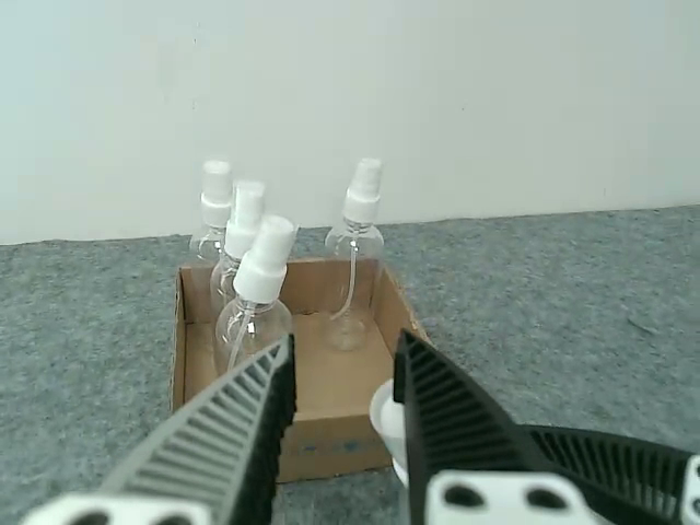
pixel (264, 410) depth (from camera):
0.098 meters
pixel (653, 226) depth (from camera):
0.686 meters
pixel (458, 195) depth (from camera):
0.675 meters
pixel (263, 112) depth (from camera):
0.539 meters
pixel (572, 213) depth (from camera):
0.699 meters
